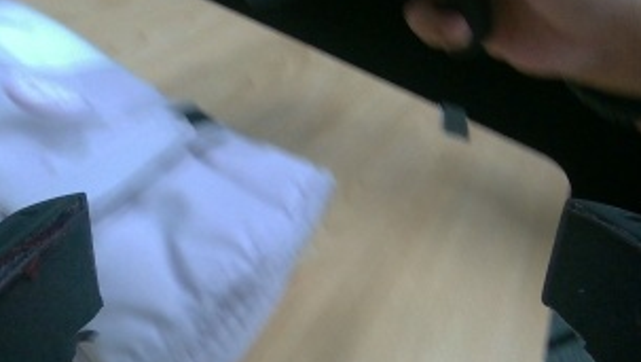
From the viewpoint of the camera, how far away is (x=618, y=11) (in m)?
0.184

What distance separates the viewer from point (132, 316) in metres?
0.144

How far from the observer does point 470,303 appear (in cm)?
25.1

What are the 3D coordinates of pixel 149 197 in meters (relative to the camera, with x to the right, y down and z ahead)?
(-0.064, 0.006, 0.166)

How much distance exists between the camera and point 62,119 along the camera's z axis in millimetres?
165

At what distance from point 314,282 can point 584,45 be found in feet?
0.514

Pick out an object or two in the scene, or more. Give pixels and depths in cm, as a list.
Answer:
- cuff (176,293): 15.1 cm

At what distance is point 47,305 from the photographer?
0.066m

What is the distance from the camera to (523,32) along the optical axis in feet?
0.640

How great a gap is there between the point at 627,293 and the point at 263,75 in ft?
1.079

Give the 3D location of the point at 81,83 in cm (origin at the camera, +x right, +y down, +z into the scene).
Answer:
(-10.1, -4.1, 18.7)

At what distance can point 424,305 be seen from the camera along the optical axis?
242mm

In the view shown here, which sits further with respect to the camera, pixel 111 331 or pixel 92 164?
pixel 92 164

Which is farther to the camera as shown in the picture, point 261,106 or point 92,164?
point 261,106

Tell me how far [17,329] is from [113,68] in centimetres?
17.5

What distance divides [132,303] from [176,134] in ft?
0.231

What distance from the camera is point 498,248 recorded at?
290 millimetres

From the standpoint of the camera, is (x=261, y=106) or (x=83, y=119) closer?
(x=83, y=119)
